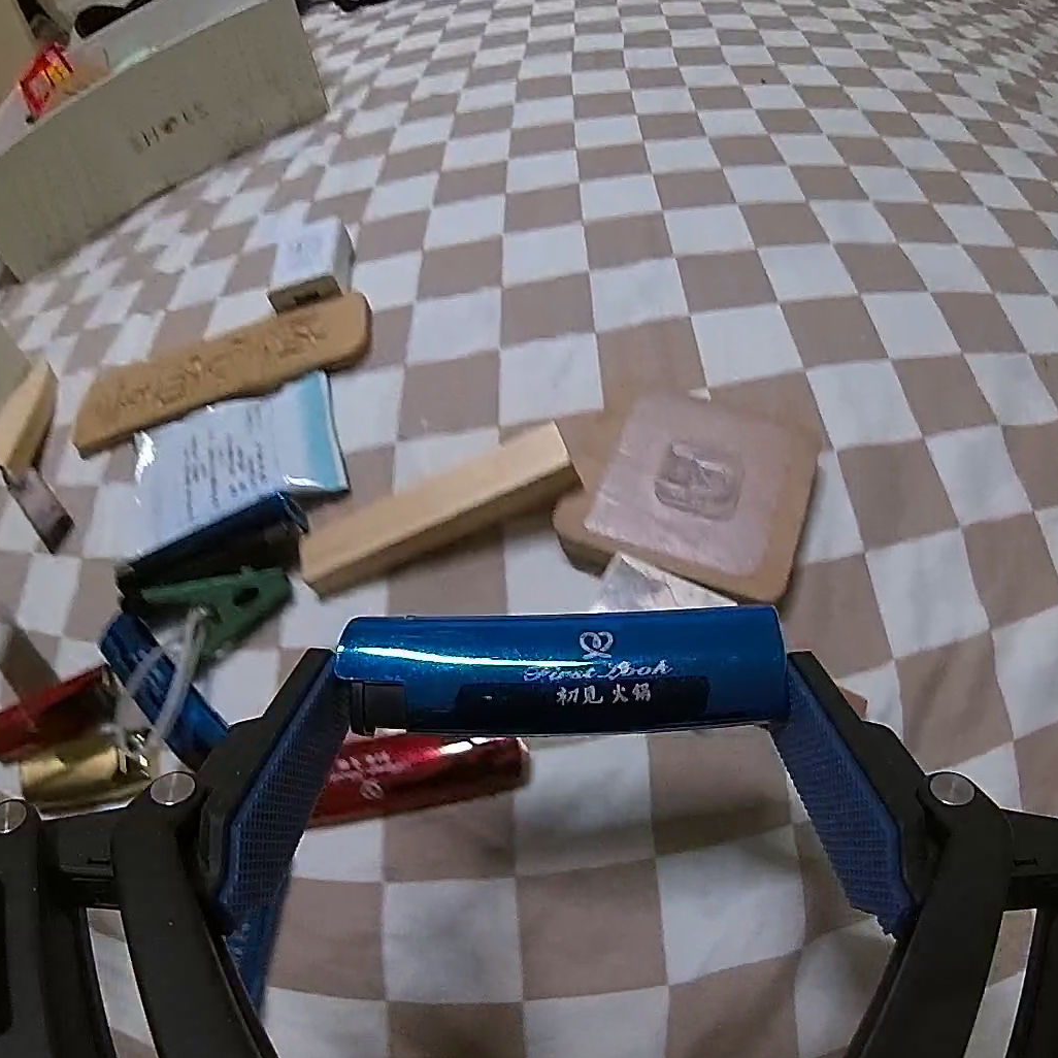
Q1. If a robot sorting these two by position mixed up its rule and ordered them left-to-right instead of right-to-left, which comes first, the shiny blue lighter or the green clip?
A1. The green clip

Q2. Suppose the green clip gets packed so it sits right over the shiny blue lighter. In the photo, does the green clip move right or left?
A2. Right

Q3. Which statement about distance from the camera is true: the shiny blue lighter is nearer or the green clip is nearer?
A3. The shiny blue lighter is nearer

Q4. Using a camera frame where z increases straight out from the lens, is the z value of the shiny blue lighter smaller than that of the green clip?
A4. Yes

